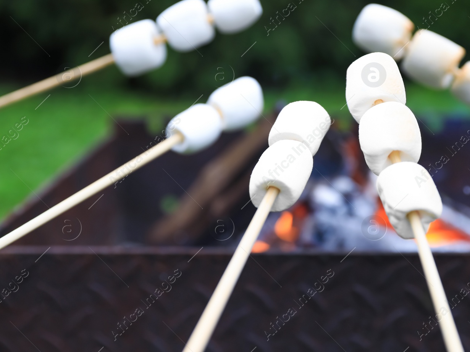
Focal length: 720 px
How broad is the marshmallow at [408, 196]? [cm]

3.0 cm

